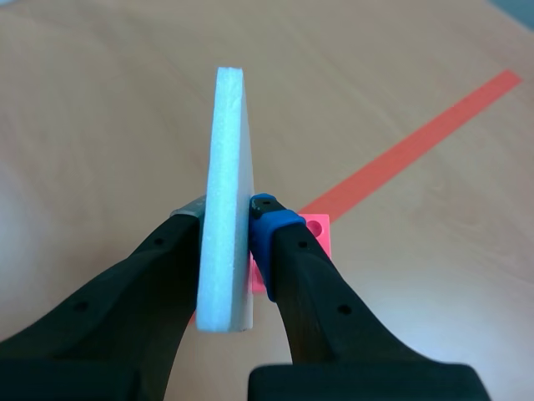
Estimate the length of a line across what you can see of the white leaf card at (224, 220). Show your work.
True size ≈ 7.1 cm
Opposite edges: (224, 332), (226, 67)
Apparent size = √((226 - 224)² + (332 - 67)²) = 265 px
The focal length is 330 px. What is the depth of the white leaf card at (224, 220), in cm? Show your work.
Depth = focal length · true size / apparent size = 330 · 7.1 / 265 = 8.8 cm
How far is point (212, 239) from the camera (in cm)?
7.8
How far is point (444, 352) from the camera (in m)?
0.20
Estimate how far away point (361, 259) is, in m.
0.22
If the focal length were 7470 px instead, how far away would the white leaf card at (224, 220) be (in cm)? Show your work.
Depth = focal length · true size / apparent size = 7470 · 7.1 / 265 = 200.1 cm
